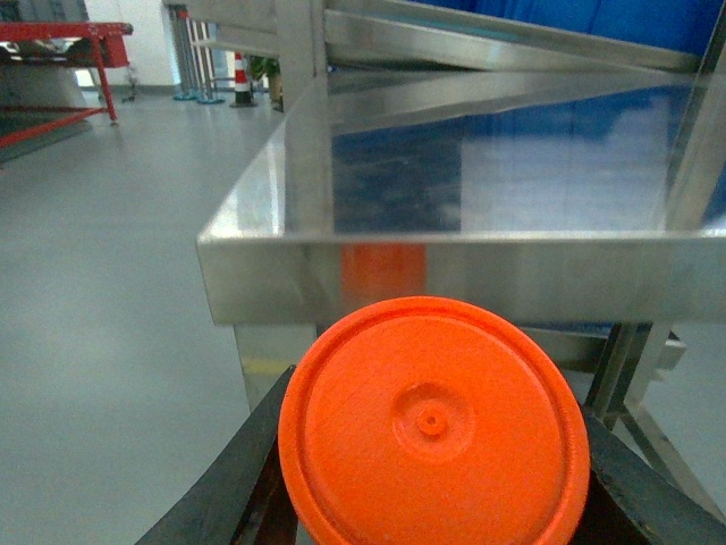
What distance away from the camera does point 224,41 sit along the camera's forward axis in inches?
27.12

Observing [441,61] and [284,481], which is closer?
[284,481]

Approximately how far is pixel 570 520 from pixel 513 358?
23 millimetres

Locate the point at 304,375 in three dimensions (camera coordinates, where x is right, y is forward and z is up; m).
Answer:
(-0.010, 0.069, -0.014)

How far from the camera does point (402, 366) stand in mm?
69

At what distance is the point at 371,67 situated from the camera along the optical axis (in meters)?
0.69

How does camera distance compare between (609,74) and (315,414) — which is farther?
(609,74)

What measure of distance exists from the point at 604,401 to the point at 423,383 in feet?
3.50

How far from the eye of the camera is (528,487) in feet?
0.21

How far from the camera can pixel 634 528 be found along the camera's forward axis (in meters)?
0.06

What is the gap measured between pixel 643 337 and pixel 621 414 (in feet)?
0.59

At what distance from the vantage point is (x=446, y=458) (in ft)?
0.21

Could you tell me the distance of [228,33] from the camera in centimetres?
67.4

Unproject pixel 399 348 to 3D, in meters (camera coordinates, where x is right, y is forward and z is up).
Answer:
(0.004, 0.070, -0.010)

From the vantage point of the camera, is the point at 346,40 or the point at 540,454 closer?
the point at 540,454

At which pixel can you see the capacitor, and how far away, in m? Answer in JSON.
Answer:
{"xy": [433, 426], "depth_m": 0.066}

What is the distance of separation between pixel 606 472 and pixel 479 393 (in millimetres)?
21

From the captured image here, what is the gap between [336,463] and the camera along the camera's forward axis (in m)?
0.07
